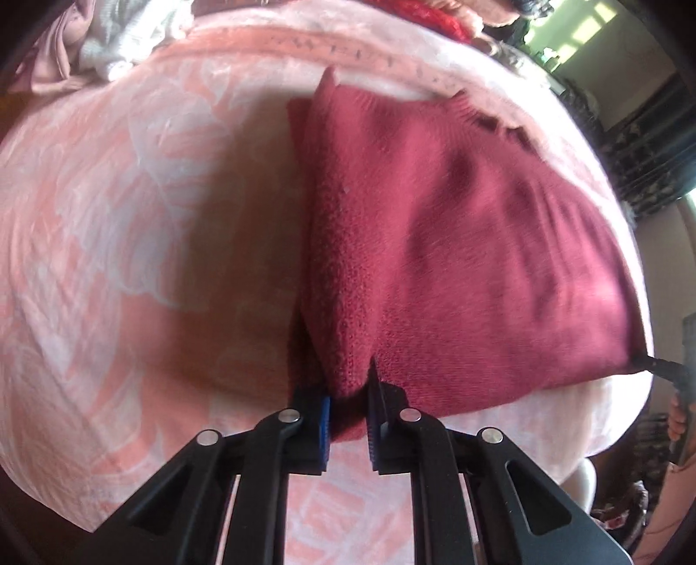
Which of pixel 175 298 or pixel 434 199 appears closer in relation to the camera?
pixel 175 298

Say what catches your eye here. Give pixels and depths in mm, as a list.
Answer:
- dark red sweater [457, 260]: 160 mm

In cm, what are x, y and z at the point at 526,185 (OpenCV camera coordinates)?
(17.4, -10.5, 20.0)

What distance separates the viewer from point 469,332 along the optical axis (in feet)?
0.493

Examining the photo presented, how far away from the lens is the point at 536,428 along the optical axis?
0.165 meters

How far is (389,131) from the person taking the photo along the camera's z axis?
6.57 inches

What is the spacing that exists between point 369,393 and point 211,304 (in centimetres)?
10.3

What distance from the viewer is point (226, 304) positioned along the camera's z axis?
14.3 cm

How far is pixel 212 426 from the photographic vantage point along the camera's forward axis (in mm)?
124

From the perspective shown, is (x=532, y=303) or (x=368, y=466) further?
(x=532, y=303)

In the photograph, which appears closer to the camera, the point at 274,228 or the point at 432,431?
the point at 432,431

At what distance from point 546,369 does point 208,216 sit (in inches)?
10.73

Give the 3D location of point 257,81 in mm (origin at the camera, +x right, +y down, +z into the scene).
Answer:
(-89, -212, 192)

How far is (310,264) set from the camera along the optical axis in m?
0.114

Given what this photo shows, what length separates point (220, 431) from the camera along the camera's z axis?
12.4cm

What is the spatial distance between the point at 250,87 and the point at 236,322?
0.732ft

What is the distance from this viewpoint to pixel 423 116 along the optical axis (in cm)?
19.2
